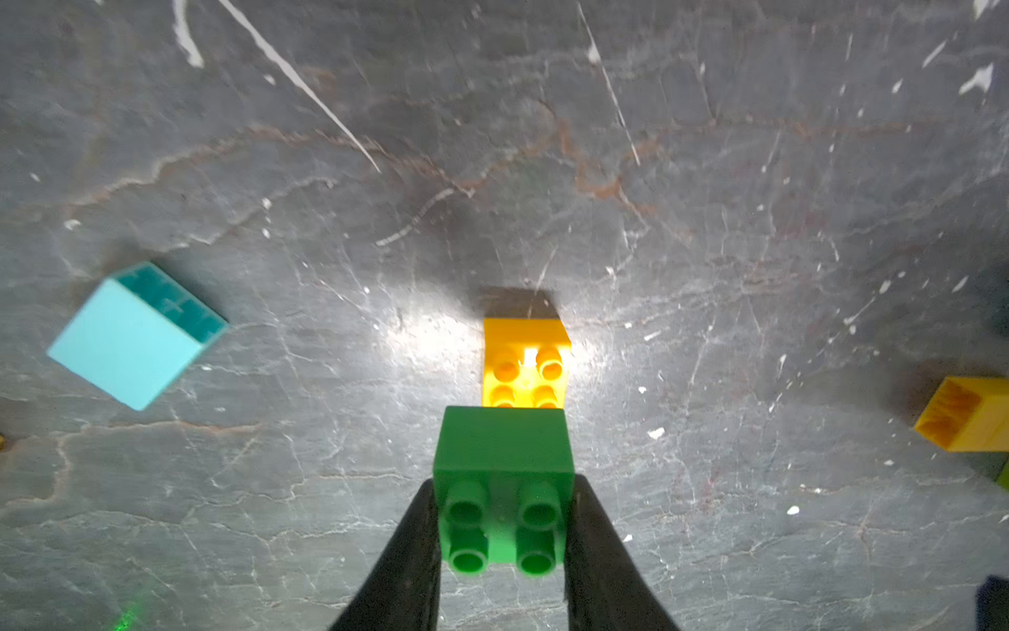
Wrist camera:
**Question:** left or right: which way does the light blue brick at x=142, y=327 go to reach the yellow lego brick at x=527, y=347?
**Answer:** Right

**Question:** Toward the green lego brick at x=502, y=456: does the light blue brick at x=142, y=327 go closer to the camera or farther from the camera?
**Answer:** Closer

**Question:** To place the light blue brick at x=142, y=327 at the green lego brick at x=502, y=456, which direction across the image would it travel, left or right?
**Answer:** Right

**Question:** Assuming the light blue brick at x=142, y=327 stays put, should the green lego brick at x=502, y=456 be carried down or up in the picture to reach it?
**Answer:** Up

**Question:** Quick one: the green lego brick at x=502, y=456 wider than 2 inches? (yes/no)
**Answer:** No

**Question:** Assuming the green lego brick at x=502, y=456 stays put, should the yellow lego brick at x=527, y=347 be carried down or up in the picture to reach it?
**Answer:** Down

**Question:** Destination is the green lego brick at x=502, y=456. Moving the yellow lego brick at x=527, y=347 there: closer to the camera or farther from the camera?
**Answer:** Closer

